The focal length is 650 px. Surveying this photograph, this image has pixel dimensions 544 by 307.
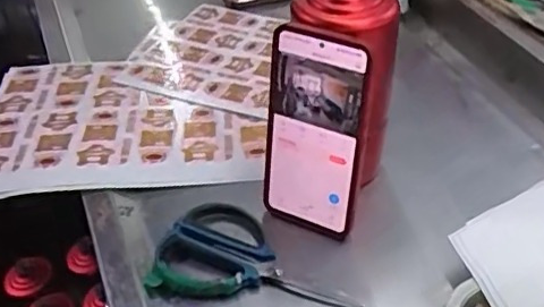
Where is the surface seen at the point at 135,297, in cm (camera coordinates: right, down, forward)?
(-10.2, 10.8, 49.7)

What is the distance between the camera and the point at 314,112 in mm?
494

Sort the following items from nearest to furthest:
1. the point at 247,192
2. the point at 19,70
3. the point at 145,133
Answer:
the point at 247,192 → the point at 145,133 → the point at 19,70

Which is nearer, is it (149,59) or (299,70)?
(299,70)

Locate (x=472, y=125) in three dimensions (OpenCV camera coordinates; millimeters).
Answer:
(204, -29, 645)

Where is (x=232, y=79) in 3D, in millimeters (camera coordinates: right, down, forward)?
(-44, -83, 733)

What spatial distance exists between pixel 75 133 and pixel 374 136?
0.977 ft

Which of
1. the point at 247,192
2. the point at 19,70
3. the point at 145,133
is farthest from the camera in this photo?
the point at 19,70

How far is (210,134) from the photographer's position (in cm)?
64.8

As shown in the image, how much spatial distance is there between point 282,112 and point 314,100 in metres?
0.036

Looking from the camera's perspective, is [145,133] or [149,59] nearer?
[145,133]

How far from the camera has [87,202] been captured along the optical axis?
0.575 meters

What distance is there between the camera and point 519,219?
49.6cm

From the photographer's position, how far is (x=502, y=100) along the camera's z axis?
77.1 centimetres

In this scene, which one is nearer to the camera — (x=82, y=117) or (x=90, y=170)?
(x=90, y=170)

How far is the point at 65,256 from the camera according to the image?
109.8cm

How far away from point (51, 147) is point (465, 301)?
403 millimetres

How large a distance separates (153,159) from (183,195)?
0.057m

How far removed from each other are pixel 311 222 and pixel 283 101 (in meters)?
0.106

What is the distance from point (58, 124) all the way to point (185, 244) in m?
0.220

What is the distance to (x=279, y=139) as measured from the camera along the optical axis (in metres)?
0.518

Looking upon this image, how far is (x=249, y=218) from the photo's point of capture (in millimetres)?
551

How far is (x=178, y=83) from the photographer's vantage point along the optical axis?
0.721 metres
